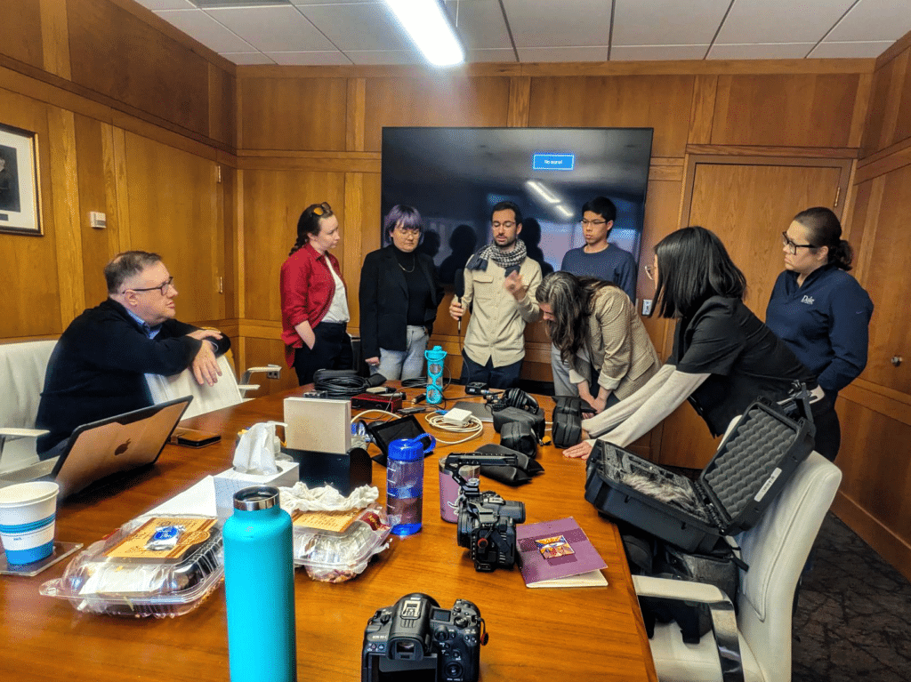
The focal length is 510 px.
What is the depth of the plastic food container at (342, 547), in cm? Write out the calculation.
Edge pixels: (293, 558), (391, 529)
Actual span ≈ 17.8 cm
Span in the image = sqrt((391 - 293)^2 + (558 - 529)^2) = 102 px
Depth = focal length * actual span / span in the image = 510 * 17.8 / 102 = 89.0 cm
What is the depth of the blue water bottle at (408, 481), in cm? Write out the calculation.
Edge pixels: (406, 438), (403, 535)
Actual span ≈ 19.4 cm
Span in the image = sqrt((406 - 403)^2 + (535 - 438)^2) = 97 px
Depth = focal length * actual span / span in the image = 510 * 19.4 / 97 = 102.0 cm
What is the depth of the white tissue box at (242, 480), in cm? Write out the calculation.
Edge pixels: (216, 509), (297, 462)
Actual span ≈ 17.4 cm
Span in the image = sqrt((297 - 216)^2 + (509 - 462)^2) = 94 px
Depth = focal length * actual span / span in the image = 510 * 17.4 / 94 = 94.4 cm
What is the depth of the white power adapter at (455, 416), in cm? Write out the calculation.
Edge pixels: (443, 414), (469, 420)
Actual span ≈ 9.3 cm
Span in the image = sqrt((469 - 443)^2 + (420 - 414)^2) = 27 px
Depth = focal length * actual span / span in the image = 510 * 9.3 / 27 = 175.7 cm
